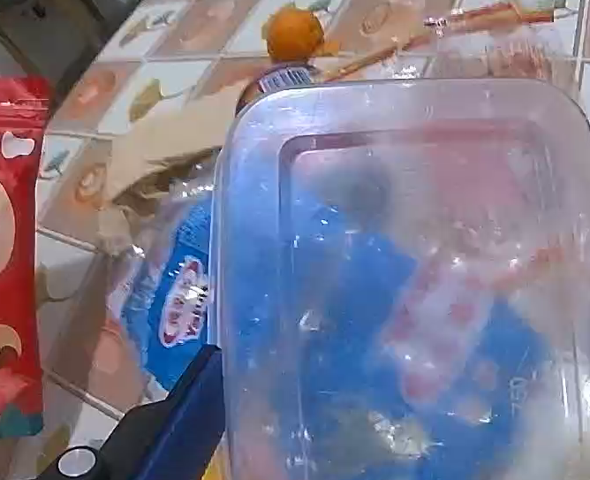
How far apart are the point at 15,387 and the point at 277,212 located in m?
0.233

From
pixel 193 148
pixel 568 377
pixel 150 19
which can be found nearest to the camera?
pixel 568 377

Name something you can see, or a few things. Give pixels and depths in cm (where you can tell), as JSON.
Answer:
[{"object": "orange", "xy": [295, 32], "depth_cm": 39.1}, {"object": "clear plastic container", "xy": [423, 244]}]

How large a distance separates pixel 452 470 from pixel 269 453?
38mm

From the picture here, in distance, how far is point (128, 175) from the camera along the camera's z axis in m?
0.335

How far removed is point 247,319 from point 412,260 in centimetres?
3.7

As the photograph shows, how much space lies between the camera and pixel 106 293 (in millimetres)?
367

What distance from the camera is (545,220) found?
0.109m

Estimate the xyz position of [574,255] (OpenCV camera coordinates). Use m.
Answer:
(0.059, 0.004, 0.105)

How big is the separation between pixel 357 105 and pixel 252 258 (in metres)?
0.042

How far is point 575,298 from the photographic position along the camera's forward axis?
10.3cm

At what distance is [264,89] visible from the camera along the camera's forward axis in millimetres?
300

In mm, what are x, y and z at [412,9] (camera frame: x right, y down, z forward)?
(87, -182, 394)

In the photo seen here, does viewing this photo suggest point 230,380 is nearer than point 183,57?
Yes

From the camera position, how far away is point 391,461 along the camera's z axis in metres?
0.104

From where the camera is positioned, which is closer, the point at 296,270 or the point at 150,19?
the point at 296,270

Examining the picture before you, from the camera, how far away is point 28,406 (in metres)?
0.274

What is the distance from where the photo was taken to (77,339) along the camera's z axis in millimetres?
359
